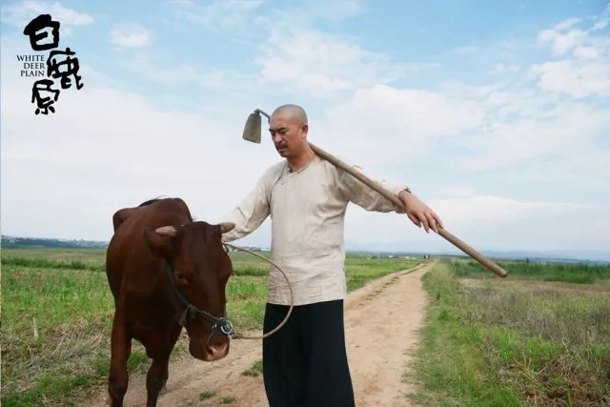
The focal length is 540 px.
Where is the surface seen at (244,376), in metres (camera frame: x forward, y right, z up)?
(6.21, -0.70, -2.00)

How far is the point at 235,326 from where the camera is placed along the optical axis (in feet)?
30.8

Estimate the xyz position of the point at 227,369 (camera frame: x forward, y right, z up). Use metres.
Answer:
(6.56, -0.95, -2.02)

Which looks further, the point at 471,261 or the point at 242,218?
the point at 471,261

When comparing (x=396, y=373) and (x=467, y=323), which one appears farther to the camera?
(x=467, y=323)

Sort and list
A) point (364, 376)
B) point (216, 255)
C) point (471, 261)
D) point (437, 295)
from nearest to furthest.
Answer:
point (216, 255) < point (364, 376) < point (437, 295) < point (471, 261)

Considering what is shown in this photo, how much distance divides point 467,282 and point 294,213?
28793mm

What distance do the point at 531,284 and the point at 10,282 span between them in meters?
25.8

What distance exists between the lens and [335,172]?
3.33 m

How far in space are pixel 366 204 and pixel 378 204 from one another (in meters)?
0.09

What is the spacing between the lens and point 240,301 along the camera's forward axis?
1288 centimetres

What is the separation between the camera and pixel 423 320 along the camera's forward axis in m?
11.8

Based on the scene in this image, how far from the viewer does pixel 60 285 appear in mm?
14852

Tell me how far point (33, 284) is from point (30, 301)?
578 centimetres

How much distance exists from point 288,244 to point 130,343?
1772mm

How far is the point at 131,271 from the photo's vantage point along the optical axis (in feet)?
12.8

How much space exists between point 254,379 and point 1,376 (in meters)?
2.54

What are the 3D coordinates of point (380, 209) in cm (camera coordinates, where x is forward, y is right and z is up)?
(326, 46, -3)

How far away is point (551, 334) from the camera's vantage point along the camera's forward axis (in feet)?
32.8

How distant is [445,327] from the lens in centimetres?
1062

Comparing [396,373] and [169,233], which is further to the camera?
[396,373]

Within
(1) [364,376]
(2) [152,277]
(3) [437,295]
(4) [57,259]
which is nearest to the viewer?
(2) [152,277]

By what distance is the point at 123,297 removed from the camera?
3.94 meters
